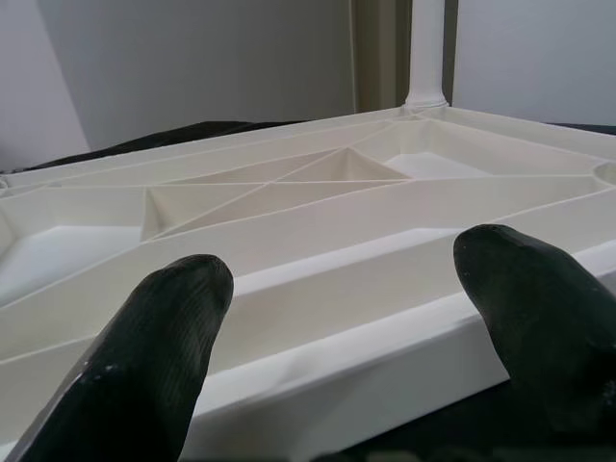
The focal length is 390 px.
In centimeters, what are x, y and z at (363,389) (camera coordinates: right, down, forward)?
(1.7, 5.0, 12.0)

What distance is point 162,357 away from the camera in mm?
65

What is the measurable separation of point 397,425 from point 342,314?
4.1 centimetres

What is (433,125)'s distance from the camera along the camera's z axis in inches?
14.29

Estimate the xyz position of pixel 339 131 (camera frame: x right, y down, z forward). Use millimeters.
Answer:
(28, -86, 349)

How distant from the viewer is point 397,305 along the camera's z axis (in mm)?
141

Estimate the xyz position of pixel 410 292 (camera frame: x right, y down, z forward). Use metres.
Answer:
(0.037, 0.024, 0.141)

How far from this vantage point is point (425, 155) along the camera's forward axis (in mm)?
363

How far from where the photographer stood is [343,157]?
307 millimetres

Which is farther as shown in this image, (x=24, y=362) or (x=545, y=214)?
(x=545, y=214)

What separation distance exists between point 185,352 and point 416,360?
0.262ft

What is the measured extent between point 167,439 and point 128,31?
98.0 cm

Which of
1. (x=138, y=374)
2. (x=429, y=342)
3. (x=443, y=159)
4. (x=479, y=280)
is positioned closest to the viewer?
(x=138, y=374)

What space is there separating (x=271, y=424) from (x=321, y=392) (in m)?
0.017

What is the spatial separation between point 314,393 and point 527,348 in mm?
62

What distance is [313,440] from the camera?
118 mm

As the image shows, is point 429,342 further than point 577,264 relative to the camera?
Yes

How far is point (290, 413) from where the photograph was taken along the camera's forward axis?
111 mm

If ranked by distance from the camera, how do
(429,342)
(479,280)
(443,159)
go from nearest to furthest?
(479,280) < (429,342) < (443,159)

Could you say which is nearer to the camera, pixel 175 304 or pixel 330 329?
pixel 175 304

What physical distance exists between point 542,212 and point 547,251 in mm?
103

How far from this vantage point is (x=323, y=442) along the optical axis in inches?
4.72

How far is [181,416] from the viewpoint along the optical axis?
70 millimetres
